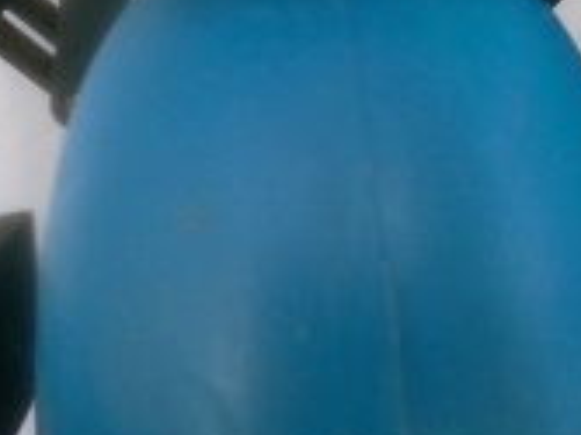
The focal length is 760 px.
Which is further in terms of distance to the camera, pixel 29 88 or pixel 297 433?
pixel 29 88

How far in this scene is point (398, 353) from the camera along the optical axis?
2.39 inches

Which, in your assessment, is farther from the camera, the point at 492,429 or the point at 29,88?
the point at 29,88

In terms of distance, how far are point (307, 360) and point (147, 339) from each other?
0.043 feet

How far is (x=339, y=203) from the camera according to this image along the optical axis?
63 millimetres

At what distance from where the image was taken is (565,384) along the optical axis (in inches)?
2.43

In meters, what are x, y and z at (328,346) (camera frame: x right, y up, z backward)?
(0.003, -0.010, -0.060)

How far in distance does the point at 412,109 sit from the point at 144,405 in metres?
0.034

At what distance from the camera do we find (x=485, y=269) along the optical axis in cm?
6.3

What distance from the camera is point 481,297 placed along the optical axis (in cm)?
6.2

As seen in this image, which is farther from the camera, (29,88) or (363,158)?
(29,88)

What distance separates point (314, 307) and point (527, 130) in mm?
25

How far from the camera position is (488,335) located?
6.2 centimetres

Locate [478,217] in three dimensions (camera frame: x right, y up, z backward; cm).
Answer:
(1.6, 0.0, -6.4)

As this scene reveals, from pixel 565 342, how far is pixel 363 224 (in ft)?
0.063

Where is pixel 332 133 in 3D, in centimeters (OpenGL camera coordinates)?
(0.3, 0.7, -6.4)

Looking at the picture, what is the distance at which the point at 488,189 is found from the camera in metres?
0.065

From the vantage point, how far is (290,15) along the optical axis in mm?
68

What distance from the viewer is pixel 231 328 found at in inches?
2.38

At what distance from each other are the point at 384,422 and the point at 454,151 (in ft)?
0.077
